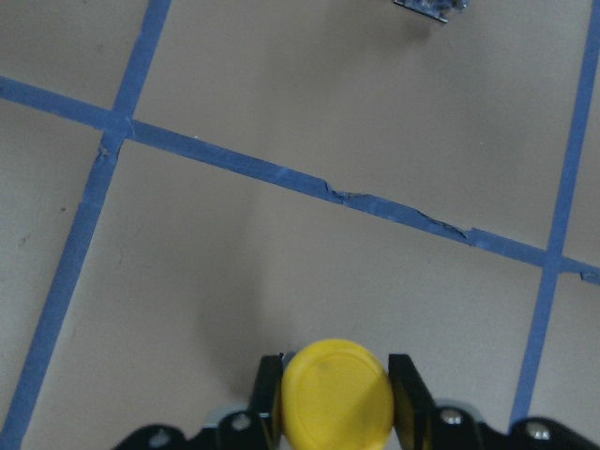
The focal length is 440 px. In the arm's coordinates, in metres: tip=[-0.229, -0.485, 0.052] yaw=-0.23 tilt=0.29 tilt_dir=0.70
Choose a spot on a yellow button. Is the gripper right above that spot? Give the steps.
Yellow button: at (336, 391)
Spot straight below the gripper: (333, 382)
Error right in the image ~ -0.002 m
Error up in the image ~ 0.000 m
Image right, in the arm's axes = (cos(yaw), sin(yaw)) = (cos(-0.23), sin(-0.23)) = (0.974, -0.228)
Image up, in the arm's axes = (-sin(yaw), cos(yaw)) = (0.228, 0.974)
Move = error right * image right + error up * image up = -0.002 * (0.974, -0.228) + 0.000 * (0.228, 0.974) = (-0.002, 0.000) m
Goal = tip + move = (-0.229, -0.485) + (-0.002, 0.000) = (-0.231, -0.485) m
Distance to move = sqrt((-0.002)**2 + 0.000**2) = 0.002 m
Lined up (within 0.02 m)? 0.002 < 0.02, so yes
